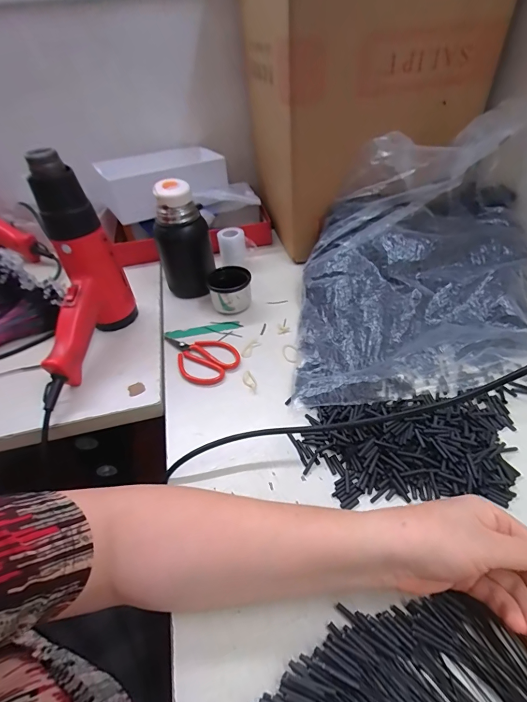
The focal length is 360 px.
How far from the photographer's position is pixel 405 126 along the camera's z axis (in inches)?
21.84

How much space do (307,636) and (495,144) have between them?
0.604 m

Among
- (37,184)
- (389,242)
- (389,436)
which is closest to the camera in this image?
(389,436)

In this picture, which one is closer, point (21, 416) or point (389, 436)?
point (389, 436)

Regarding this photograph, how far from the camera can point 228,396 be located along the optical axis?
17.92 inches

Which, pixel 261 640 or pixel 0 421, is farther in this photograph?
pixel 0 421

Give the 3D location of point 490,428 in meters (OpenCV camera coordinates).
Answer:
(0.245, 0.084, 0.383)

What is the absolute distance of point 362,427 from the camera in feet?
1.239

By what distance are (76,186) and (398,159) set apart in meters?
0.448

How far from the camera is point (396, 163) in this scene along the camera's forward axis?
0.541 metres

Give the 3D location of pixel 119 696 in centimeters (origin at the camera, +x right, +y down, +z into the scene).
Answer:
(-14.2, 34.2, 35.0)

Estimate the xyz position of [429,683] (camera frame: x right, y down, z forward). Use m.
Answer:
(0.115, 0.230, 0.241)

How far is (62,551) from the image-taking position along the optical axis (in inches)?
9.61

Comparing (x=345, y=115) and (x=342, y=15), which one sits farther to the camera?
(x=345, y=115)

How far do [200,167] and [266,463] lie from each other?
0.571 m

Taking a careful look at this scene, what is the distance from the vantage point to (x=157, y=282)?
643 millimetres

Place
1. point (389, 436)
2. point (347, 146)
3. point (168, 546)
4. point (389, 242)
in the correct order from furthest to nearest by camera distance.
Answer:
point (347, 146)
point (389, 242)
point (389, 436)
point (168, 546)

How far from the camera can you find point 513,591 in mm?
247

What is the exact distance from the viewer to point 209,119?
3.588 ft

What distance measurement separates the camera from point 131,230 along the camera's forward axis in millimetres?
693

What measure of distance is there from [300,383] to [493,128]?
0.438 m

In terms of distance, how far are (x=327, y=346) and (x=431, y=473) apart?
194 millimetres

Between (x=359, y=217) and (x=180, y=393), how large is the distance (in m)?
0.379
